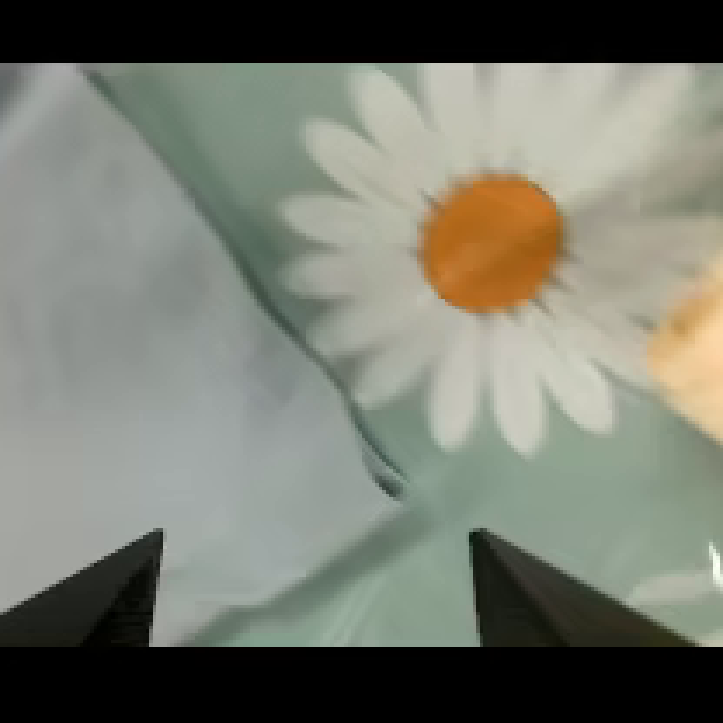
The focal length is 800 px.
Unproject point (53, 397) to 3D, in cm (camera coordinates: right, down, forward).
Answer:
(-11.2, 1.3, 28.4)

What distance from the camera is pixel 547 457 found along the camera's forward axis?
9.54 inches

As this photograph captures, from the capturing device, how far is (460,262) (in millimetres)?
230

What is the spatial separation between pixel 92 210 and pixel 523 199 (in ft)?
0.447

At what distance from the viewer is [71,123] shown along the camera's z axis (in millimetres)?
251

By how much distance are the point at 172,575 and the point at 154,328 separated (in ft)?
0.322

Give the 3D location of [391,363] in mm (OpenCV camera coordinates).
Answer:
(9, 1, 245)

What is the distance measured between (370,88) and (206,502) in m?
0.150

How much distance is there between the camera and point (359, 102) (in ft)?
0.735

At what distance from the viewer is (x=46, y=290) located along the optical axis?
271 millimetres

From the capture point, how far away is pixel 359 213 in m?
0.233

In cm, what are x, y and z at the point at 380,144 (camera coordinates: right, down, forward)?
(0.5, -6.0, 22.6)

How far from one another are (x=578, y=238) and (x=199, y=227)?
0.369ft

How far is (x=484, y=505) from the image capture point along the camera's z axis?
0.830 ft

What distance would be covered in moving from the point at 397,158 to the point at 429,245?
1.01 inches

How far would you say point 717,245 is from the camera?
0.211m

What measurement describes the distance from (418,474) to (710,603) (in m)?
0.094

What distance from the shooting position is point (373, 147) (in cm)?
22.7
